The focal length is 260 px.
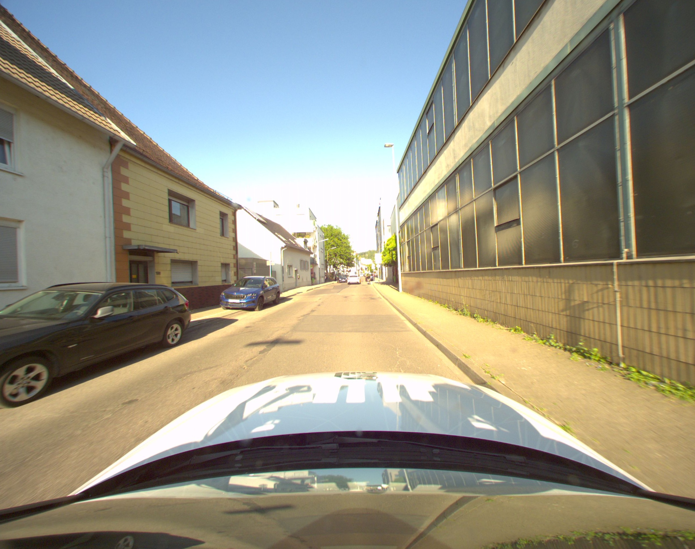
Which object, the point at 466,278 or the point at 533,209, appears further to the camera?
the point at 466,278

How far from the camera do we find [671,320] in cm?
280

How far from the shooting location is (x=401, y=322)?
828 centimetres

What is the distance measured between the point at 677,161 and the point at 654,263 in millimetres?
1090

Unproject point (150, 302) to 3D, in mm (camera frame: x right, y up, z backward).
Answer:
(-4888, -701, -6304)

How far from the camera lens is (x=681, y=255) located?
277 centimetres

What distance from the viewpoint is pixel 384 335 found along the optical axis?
264 inches

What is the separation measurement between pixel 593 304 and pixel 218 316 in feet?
39.2

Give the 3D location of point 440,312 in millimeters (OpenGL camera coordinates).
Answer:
(3057, -1341, -9025)

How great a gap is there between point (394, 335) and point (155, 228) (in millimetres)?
10239

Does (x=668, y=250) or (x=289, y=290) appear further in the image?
(x=289, y=290)

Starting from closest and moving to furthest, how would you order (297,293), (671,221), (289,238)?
(671,221), (297,293), (289,238)

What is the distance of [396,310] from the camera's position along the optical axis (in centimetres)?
1108

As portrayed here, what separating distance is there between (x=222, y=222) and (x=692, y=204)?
17.7 meters

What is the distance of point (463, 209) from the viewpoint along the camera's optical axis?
7933 mm

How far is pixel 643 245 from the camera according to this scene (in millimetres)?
3173

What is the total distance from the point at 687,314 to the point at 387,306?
9.74 m

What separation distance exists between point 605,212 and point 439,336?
11.4 ft

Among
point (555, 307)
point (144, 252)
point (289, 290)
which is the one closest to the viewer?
point (555, 307)

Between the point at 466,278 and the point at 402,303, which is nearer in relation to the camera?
the point at 466,278

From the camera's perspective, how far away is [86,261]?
25.5ft

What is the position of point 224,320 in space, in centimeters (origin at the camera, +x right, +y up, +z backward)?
(-500, -185, -1021)

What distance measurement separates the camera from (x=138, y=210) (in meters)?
9.63
